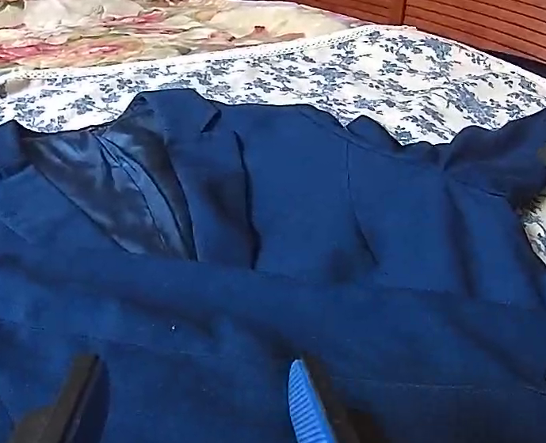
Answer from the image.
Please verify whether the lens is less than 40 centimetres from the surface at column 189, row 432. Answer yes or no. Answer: Yes
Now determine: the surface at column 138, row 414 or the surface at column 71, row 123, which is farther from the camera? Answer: The surface at column 71, row 123
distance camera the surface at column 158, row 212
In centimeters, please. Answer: 30.1 centimetres
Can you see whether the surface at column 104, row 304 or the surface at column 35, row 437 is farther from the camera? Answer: The surface at column 104, row 304
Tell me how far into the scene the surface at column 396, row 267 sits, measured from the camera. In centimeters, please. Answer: 27.3 centimetres
